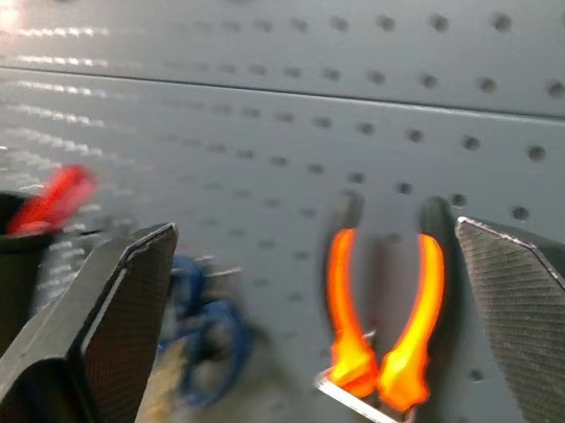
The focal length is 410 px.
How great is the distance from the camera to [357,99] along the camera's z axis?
8.57 inches

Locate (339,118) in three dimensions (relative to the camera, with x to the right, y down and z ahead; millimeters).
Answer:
(31, -50, 222)

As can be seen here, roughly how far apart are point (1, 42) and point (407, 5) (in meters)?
0.49

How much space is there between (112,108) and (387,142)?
25.1cm

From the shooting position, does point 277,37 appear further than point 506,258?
Yes

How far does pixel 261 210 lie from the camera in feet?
0.86

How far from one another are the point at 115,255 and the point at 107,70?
32.6cm

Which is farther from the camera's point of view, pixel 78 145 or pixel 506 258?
pixel 78 145

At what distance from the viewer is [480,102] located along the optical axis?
0.18m

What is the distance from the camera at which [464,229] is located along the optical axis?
0.326 ft

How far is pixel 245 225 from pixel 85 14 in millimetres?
255

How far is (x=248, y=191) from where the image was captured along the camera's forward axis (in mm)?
266

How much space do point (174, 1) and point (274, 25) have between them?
3.81 inches

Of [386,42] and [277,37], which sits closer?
[386,42]

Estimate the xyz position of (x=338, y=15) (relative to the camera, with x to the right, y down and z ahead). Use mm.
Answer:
(30, -104, 217)

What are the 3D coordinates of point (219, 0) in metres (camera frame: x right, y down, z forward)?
(-0.041, -0.137, 0.265)

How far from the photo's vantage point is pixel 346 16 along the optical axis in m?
0.21

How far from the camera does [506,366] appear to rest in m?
0.08

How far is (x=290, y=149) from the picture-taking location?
9.58 inches

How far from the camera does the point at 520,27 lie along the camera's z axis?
0.557 feet

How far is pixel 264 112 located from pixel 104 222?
212 millimetres

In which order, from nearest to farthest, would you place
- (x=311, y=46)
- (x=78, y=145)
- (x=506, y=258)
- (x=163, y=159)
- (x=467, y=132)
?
(x=506, y=258)
(x=467, y=132)
(x=311, y=46)
(x=163, y=159)
(x=78, y=145)

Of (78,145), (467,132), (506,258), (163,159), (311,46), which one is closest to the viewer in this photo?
(506,258)
